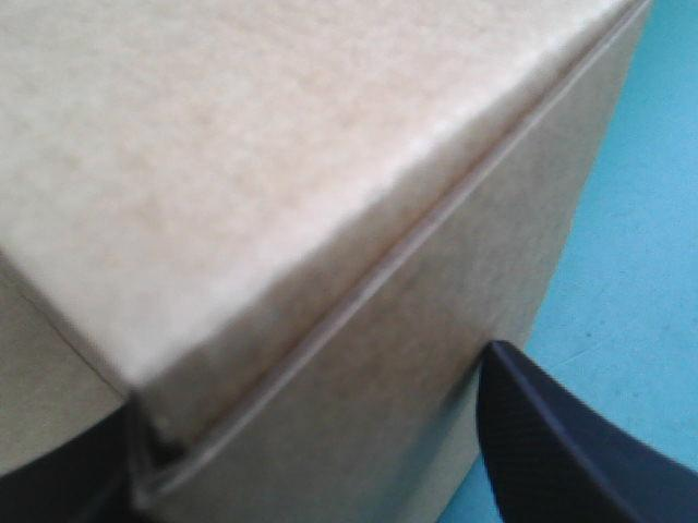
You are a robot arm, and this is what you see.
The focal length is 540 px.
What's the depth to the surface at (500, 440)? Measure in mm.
106
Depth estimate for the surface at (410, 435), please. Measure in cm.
11.0
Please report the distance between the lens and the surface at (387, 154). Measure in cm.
6.3
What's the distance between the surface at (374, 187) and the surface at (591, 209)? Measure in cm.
26.5
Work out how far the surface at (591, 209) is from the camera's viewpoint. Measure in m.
0.292
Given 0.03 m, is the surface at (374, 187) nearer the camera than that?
No.
